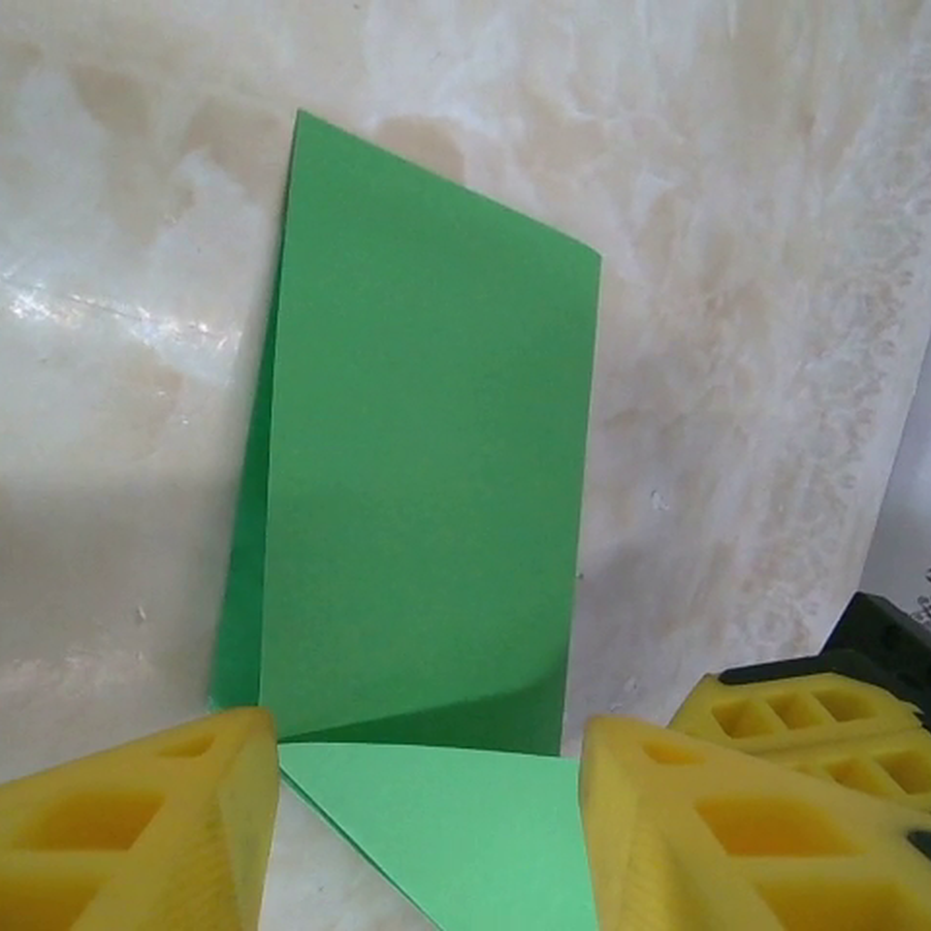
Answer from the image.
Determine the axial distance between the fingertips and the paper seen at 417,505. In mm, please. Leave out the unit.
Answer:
65
